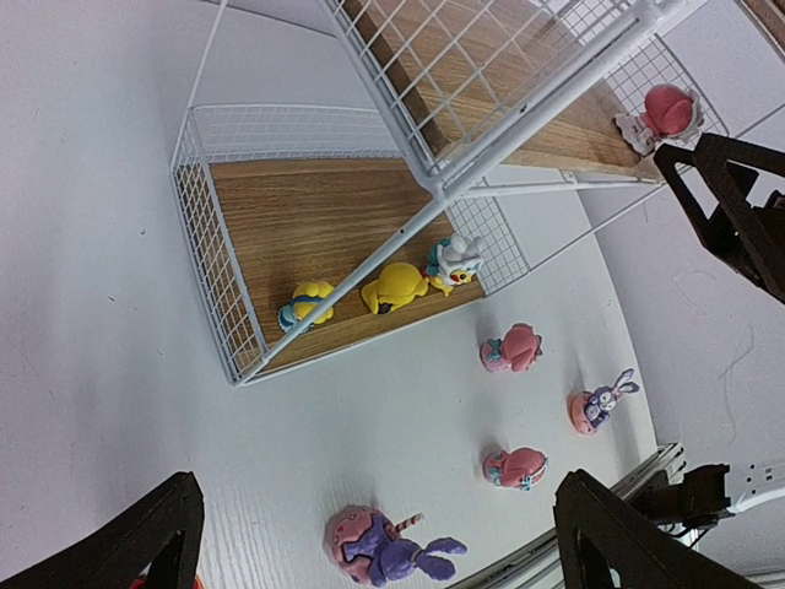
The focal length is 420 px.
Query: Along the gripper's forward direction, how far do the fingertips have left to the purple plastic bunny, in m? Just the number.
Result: 0.09
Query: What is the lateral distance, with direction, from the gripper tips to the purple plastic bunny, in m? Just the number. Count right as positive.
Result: 0.01
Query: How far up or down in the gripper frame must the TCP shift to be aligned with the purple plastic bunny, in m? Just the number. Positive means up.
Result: -0.19
